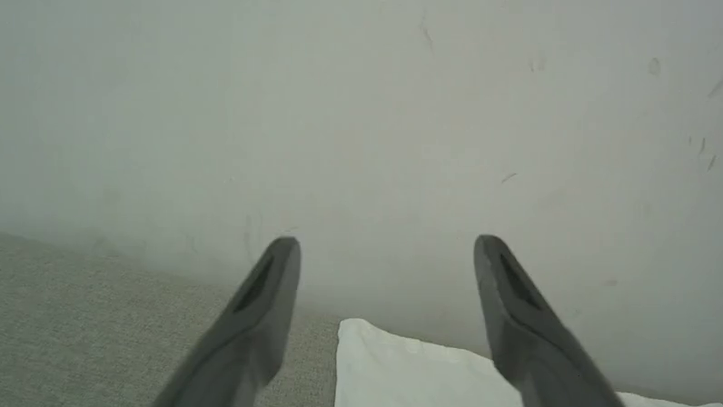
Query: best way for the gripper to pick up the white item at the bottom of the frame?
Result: pinch a raised edge or fold, then lift gently
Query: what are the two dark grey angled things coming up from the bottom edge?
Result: the gripper's fingers
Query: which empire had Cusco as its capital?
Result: the Inca Empire
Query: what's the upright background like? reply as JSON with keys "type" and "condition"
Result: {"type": "plain pale wall", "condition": "scuffed"}
Query: Camera distance of the wall @ (x=408, y=50)? Answer in m. No need to be exact.
Result: 0.38 m
